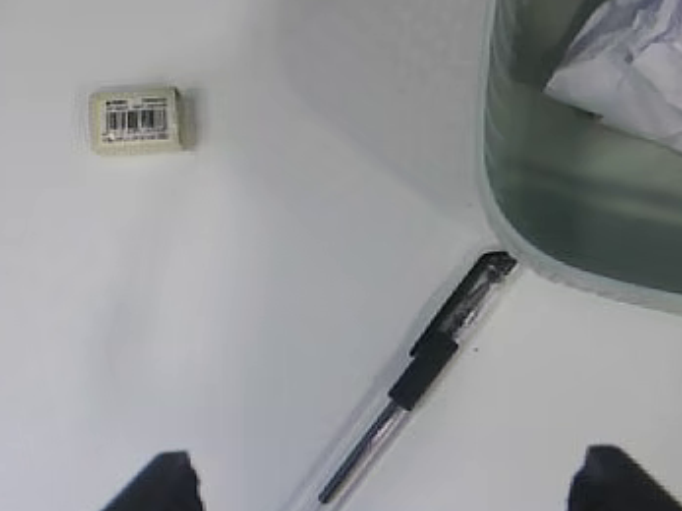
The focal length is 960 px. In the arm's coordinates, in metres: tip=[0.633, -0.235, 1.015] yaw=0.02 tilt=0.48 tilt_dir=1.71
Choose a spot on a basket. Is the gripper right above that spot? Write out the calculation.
Basket: at (679, 244)
Spot straight below the gripper: (402, 374)
Gap right in the picture ≈ 0.100 m
Gap up in the picture ≈ 0.047 m
Picture right, in the arm's axes = (cos(yaw), sin(yaw)) = (cos(0.02), sin(0.02)) = (1.000, 0.020)
Picture up, in the arm's axes = (-sin(yaw), cos(yaw)) = (-0.020, 1.000)
Move = gap right × picture right + gap up × picture up = 0.100 × (1.000, 0.020) + 0.047 × (-0.020, 1.000) = (0.099, 0.049) m
Target = tip + move = (0.633, -0.235) + (0.099, 0.049) = (0.732, -0.186) m
Length of the move = √(0.099² + 0.049²) = 0.110 m
Lined up (within 0.02 m)? 0.110 ≥ 0.02, so no
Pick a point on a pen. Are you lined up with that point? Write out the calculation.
Pen: at (384, 421)
Spot straight below the gripper: (402, 374)
Gap right in the picture ≈ -0.006 m
Gap up in the picture ≈ -0.017 m
Picture right, in the arm's axes = (cos(yaw), sin(yaw)) = (cos(0.02), sin(0.02)) = (1.000, 0.020)
Picture up, in the arm's axes = (-sin(yaw), cos(yaw)) = (-0.020, 1.000)
Move = gap right × picture right + gap up × picture up = -0.006 × (1.000, 0.020) + (-0.017) × (-0.020, 1.000) = (-0.006, -0.017) m
Target = tip + move = (0.633, -0.235) + (-0.006, -0.017) = (0.627, -0.252) m
Length of the move = √((-0.006)² + (-0.017)²) = 0.018 m
Lined up (within 0.02 m)? 0.018 < 0.02, so yes
